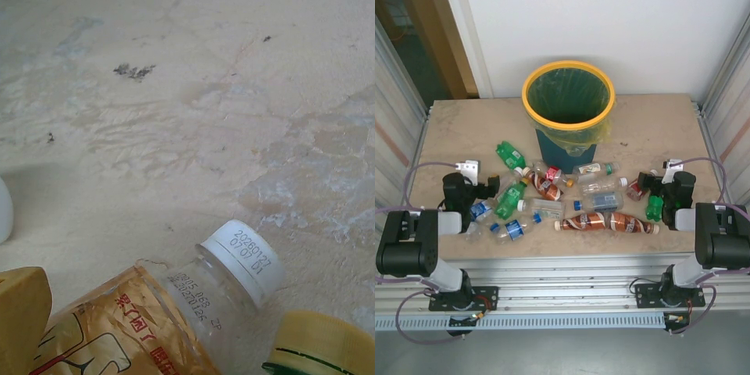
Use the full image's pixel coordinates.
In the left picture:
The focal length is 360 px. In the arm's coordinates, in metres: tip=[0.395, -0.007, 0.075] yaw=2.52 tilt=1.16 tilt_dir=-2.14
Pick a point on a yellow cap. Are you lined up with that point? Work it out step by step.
Yellow cap: pixel (322, 351)
Going straight down, the gripper lands at: (236, 312)
Error right in the picture ~ 0.024 m
Error up in the picture ~ -0.013 m
Picture right, in the arm's axes = (cos(yaw), sin(yaw)) = (cos(2.52), sin(2.52)) = (-0.813, 0.582)
Picture up, in the arm's axes = (-sin(yaw), cos(yaw)) = (-0.582, -0.813)
Move = error right * picture right + error up * picture up = 0.024 * (-0.813, 0.582) + (-0.013) * (-0.582, -0.813) = (-0.012, 0.025) m
Target = tip + move = (0.395, -0.007) + (-0.012, 0.025) = (0.383, 0.018) m
Distance to move = sqrt((-0.012)**2 + 0.025**2) = 0.028 m
Lined up (within 0.02 m)? 0.028 >= 0.02, so no
